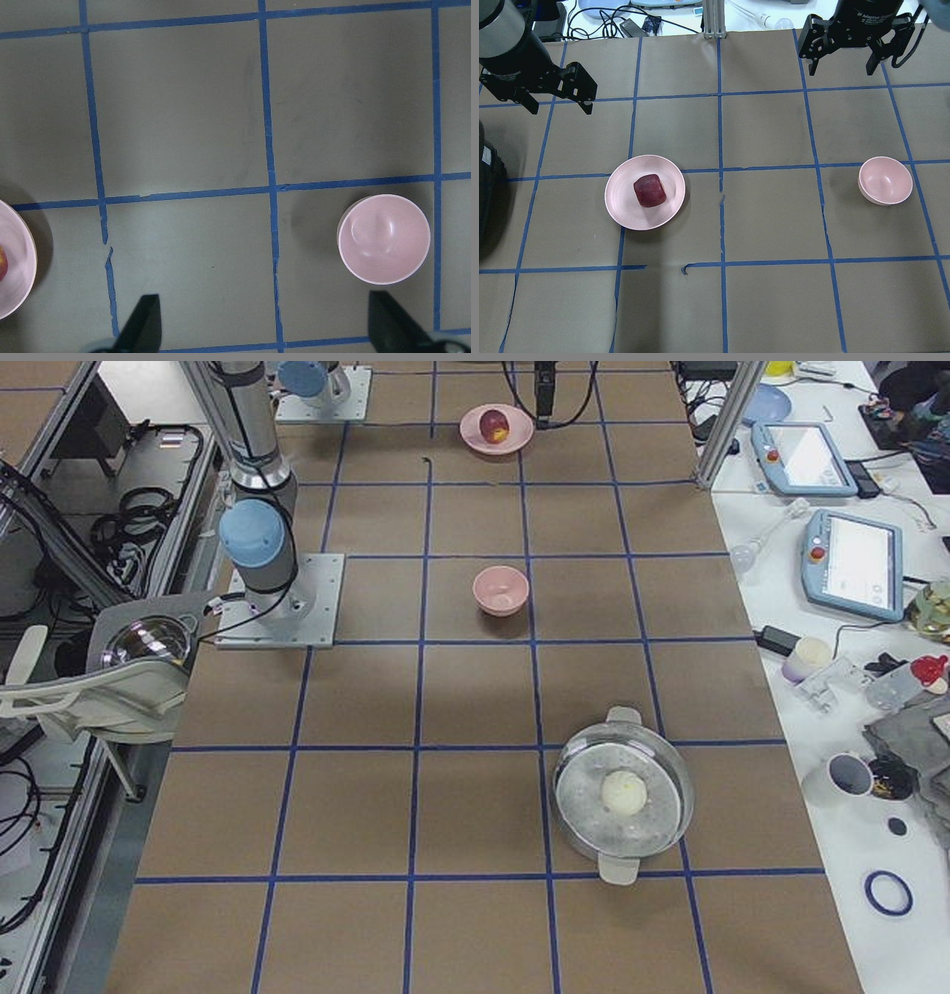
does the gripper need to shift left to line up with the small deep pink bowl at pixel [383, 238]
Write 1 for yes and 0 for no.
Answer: 0
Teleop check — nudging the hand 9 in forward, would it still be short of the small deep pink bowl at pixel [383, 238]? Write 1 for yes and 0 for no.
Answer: 1
